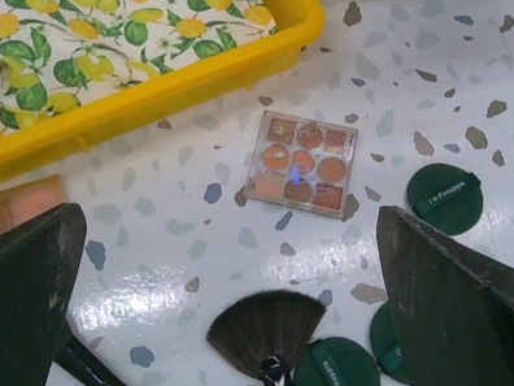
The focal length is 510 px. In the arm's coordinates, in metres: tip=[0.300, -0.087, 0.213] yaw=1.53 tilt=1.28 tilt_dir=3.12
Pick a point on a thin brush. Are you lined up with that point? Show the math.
Thin brush: pixel (265, 330)
Spot straight below the gripper: (252, 299)
Error right in the picture ≈ 0.008 m
Error up in the picture ≈ -0.019 m
Picture right, in the arm's axes = (cos(yaw), sin(yaw)) = (cos(1.53), sin(1.53)) = (0.041, 0.999)
Picture up, in the arm's axes = (-sin(yaw), cos(yaw)) = (-0.999, 0.041)
Move = error right × picture right + error up × picture up = 0.008 × (0.041, 0.999) + (-0.019) × (-0.999, 0.041) = (0.019, 0.007) m
Goal = tip + move = (0.300, -0.087) + (0.019, 0.007) = (0.319, -0.080) m
Distance to move = √(0.019² + 0.007²) = 0.02025 m
Lined up (within 0.02 m)? 0.02025 ≥ 0.02, so no
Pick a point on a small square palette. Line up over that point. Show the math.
Small square palette: pixel (303, 157)
Spot straight below the gripper: (252, 299)
Error right in the picture ≈ 0.035 m
Error up in the picture ≈ 0.096 m
Picture right, in the arm's axes = (cos(yaw), sin(yaw)) = (cos(1.53), sin(1.53)) = (0.041, 0.999)
Picture up, in the arm's axes = (-sin(yaw), cos(yaw)) = (-0.999, 0.041)
Move = error right × picture right + error up × picture up = 0.035 × (0.041, 0.999) + 0.096 × (-0.999, 0.041) = (-0.094, 0.039) m
Goal = tip + move = (0.300, -0.087) + (-0.094, 0.039) = (0.206, -0.048) m
Distance to move = √((-0.094)² + 0.039²) = 0.102 m
Lined up before moving (within 0.02 m)? 0.102 ≥ 0.02, so no
